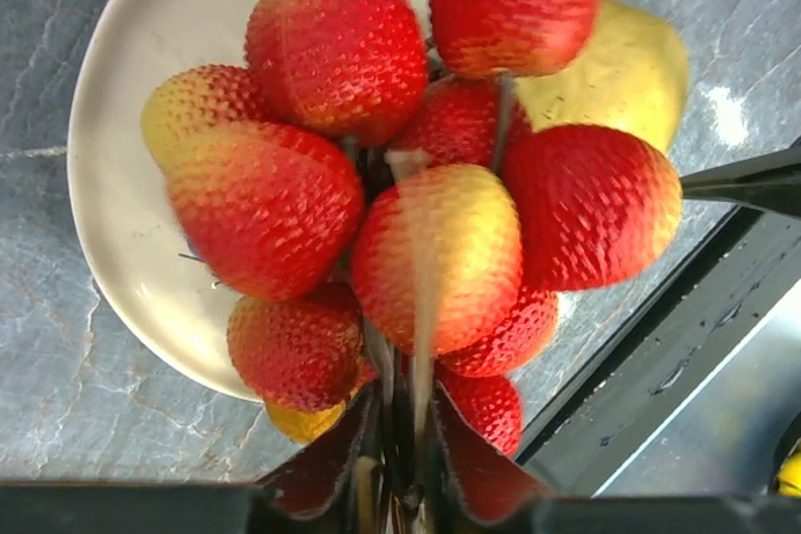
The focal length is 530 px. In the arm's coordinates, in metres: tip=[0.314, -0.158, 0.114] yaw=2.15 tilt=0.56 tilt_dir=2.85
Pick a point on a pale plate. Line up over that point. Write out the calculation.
Pale plate: at (148, 38)
Where the gripper would land: (297, 256)
Gap right in the image: about -0.042 m
Gap up in the image: about 0.086 m
Image right, in the arm's axes = (cos(yaw), sin(yaw)) = (cos(2.15), sin(2.15)) = (-0.547, 0.837)
Image up, in the arm's axes = (-sin(yaw), cos(yaw)) = (-0.837, -0.547)
Move = gap right * image right + gap up * image up = -0.042 * (-0.547, 0.837) + 0.086 * (-0.837, -0.547) = (-0.049, -0.082) m
New position = tip + move = (0.314, -0.158) + (-0.049, -0.082) = (0.265, -0.240) m
Length of the move = sqrt((-0.049)^2 + (-0.082)^2) = 0.096 m
Already lined up (within 0.02 m)? 0.096 >= 0.02, so no
